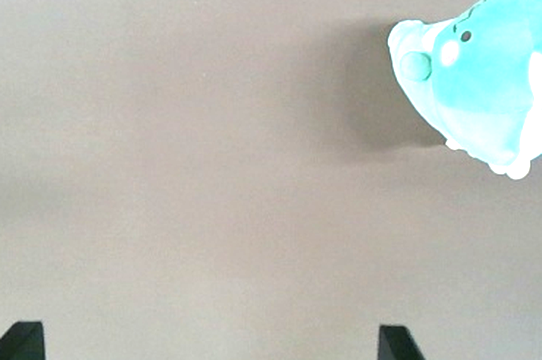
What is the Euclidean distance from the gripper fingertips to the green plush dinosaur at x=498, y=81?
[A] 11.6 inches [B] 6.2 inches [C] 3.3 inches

[A] 11.6 inches

